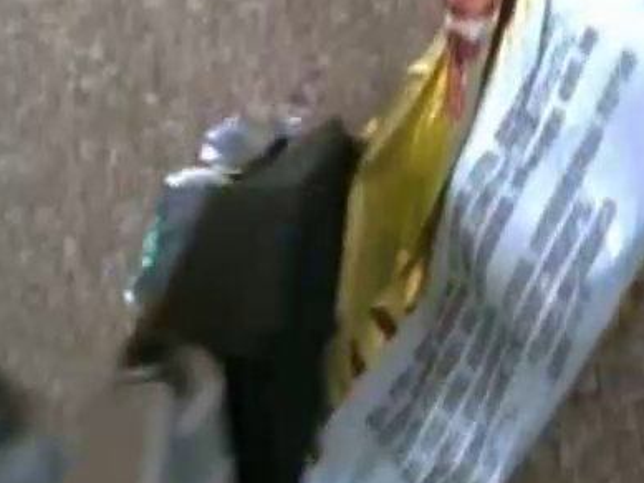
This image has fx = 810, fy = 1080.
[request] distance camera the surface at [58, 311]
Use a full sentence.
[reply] The range from the camera to the surface at [58, 311] is 16.2 cm.
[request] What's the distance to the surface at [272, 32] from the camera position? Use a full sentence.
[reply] The picture puts the surface at [272, 32] at a depth of 15.4 cm.
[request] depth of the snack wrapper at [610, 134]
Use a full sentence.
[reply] In this image, the depth of the snack wrapper at [610, 134] is roughly 11.3 cm.
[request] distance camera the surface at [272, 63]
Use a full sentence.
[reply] The surface at [272, 63] lies at roughly 15.4 cm from the camera.
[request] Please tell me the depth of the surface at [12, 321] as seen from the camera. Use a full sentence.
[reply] The camera is separated from the surface at [12, 321] by 16.5 cm.
